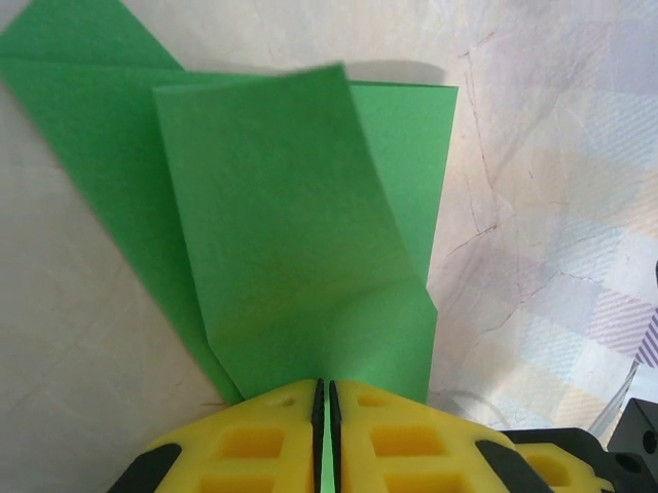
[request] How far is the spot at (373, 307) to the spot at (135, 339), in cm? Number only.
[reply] 5.3
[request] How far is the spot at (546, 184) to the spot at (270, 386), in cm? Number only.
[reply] 12.4
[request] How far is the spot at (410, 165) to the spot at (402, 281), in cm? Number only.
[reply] 2.9
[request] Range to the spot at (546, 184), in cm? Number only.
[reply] 14.7
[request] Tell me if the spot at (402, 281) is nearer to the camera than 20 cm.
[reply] yes
